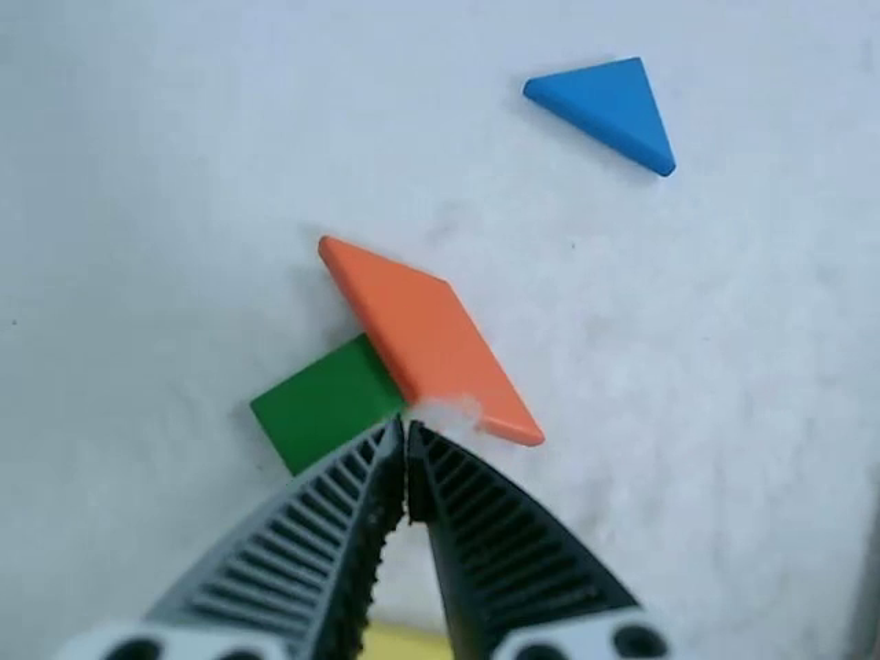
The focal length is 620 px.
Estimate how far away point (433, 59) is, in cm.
17.3
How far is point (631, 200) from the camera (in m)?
0.17
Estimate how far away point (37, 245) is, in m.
0.16
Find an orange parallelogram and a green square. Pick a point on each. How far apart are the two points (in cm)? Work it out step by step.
Orange parallelogram: at (426, 336), depth ~ 15.0 cm
Green square: at (323, 406), depth ~ 15.0 cm
Gap across the image ~ 3.0 cm
Depth gap = 15.0 - 15.0 = 0.0 cm
Straight-line distance = sqrt(gap across the image**2 + depth gap**2) = sqrt(3.0**2 + 0.0**2) = 3.0 cm
